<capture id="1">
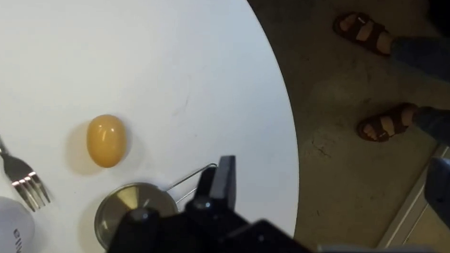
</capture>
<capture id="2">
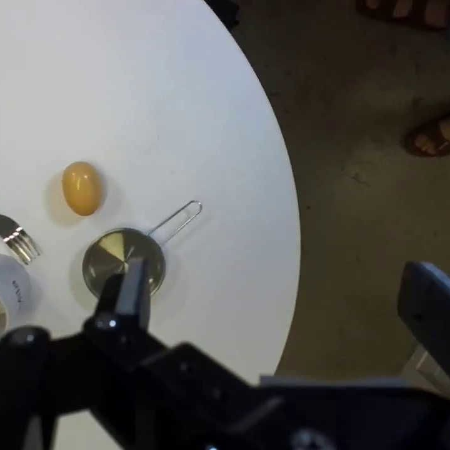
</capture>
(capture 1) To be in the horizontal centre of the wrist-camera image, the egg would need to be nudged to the right.
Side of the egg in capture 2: left.
